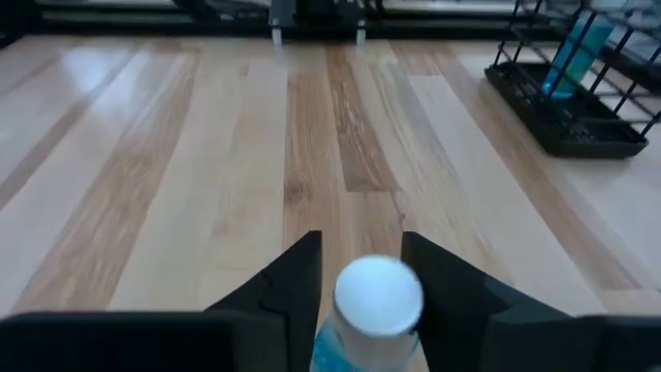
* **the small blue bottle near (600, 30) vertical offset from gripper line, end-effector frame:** 8.1cm up
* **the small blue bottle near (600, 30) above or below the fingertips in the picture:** above
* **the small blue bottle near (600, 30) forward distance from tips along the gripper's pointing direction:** 20.7cm
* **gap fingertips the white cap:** 3.0cm
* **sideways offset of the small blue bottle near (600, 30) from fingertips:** 21.2cm to the right
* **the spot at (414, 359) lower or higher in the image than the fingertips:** lower
